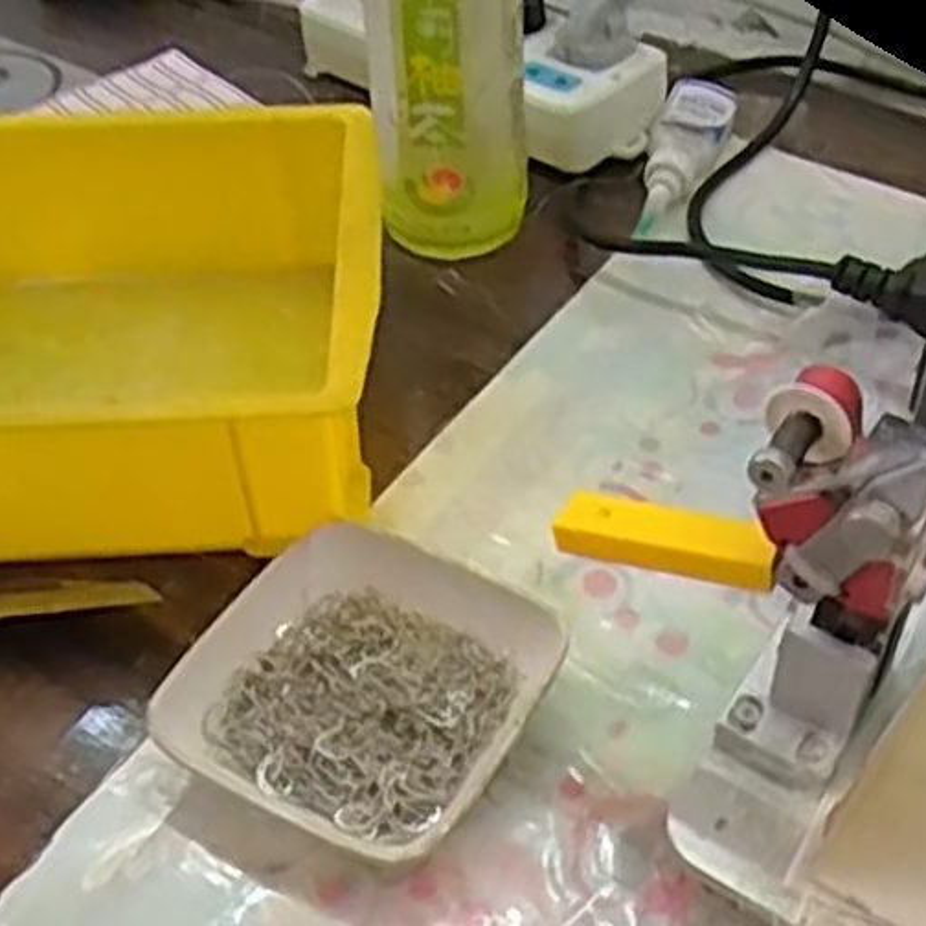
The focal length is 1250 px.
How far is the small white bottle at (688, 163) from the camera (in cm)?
58.3
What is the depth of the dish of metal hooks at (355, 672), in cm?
37.2
